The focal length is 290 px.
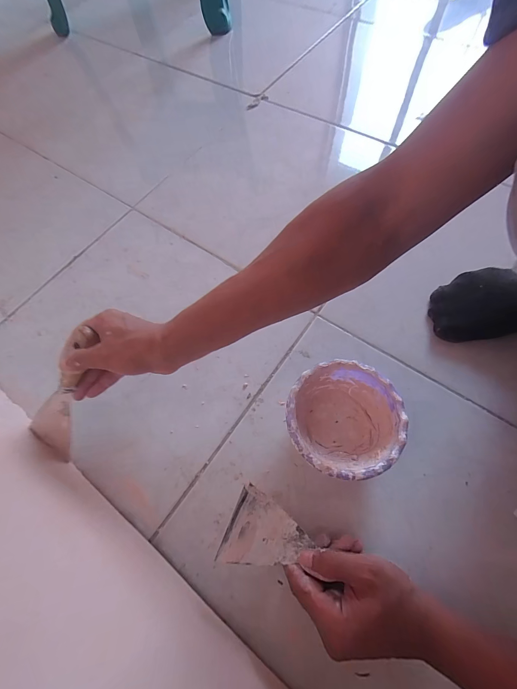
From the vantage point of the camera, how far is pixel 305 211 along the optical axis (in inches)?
10.82

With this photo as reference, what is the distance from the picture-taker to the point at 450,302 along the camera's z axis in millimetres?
404

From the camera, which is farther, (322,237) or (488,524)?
(488,524)

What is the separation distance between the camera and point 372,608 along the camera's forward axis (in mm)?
241

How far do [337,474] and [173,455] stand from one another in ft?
0.66

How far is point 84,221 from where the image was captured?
1.778ft

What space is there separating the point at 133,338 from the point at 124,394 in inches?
5.85

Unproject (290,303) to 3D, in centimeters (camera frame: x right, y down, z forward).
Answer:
(3.1, -4.0, 28.7)

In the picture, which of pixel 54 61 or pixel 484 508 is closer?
pixel 484 508

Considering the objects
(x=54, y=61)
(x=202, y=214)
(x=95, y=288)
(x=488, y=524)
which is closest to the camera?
(x=488, y=524)

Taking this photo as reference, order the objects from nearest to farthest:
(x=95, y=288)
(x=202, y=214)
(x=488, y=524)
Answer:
(x=488, y=524) < (x=95, y=288) < (x=202, y=214)

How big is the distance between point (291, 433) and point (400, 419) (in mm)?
120

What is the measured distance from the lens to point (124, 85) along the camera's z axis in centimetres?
73.6

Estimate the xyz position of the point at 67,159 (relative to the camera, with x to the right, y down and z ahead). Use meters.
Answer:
(-0.406, -0.394, 0.616)

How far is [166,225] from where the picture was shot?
0.52 meters

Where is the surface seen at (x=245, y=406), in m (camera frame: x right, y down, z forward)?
(-0.017, 0.083, 0.388)

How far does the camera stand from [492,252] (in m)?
0.43

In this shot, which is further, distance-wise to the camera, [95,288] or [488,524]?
[95,288]

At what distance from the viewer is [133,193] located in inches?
21.98

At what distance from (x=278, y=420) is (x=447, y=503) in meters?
0.21

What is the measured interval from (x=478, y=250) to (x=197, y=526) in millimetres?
539

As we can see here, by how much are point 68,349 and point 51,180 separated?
1.579 feet

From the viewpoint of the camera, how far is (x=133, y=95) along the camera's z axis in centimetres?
71.1
